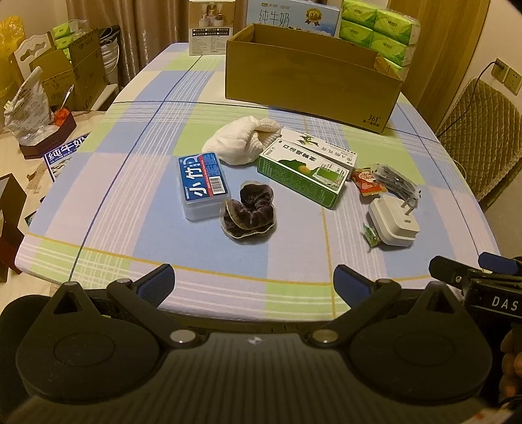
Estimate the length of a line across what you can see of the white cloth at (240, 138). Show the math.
True size ≈ 6.3 cm
Opposite edges: (226, 124), (258, 156)
Apparent size = sqrt((258 - 226)^2 + (156 - 124)^2) = 45 px
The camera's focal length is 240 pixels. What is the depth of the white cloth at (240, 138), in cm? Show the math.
Depth = focal length * true size / apparent size = 240 * 6.3 / 45 = 33.6 cm
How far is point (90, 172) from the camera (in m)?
0.31
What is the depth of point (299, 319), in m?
0.22
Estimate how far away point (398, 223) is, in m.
0.25
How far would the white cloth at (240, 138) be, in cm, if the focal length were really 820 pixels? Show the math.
Depth = focal length * true size / apparent size = 820 * 6.3 / 45 = 114.8 cm
